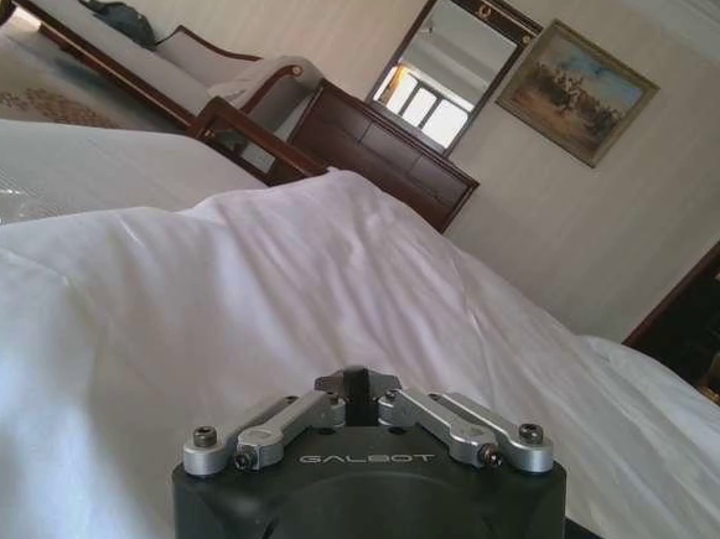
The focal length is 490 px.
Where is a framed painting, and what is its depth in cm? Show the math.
Pixel: (569, 89)
Opposite edges: (525, 59), (626, 128)
Span in the image = sqrt((626 - 525)^2 + (128 - 59)^2) = 122 px
True span ≈ 81.6 cm
Distance from the camera = focal length * true span / span in the image = 490 * 81.6 / 122 = 327.7 cm
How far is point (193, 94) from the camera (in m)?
2.963
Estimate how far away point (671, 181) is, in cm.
325.1
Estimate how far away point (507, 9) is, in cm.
312.9
